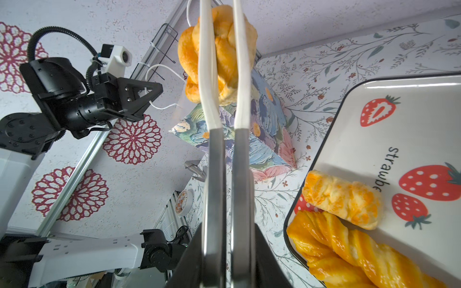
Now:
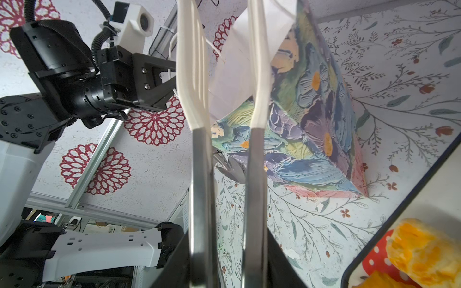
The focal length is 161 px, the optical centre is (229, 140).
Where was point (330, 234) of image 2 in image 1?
[277, 201]
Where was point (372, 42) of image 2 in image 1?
[293, 70]
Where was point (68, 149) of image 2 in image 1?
[43, 174]
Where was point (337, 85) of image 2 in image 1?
[260, 95]
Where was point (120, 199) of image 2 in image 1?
[96, 224]
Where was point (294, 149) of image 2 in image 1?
hidden
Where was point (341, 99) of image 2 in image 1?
[265, 104]
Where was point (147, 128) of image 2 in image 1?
[125, 148]
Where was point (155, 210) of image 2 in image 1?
[133, 232]
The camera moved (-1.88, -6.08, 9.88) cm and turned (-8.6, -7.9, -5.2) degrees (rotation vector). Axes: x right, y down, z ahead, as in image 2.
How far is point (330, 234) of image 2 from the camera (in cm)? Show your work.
Same point in image 1: (277, 201)
Lens distortion: small, but non-square pixels can throw off triangulation
Depth by eye ≈ 27.3 cm
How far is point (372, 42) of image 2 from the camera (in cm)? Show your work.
Same point in image 1: (293, 70)
Lens distortion: small, but non-square pixels can throw off triangulation
Depth by eye ≈ 36.4 cm
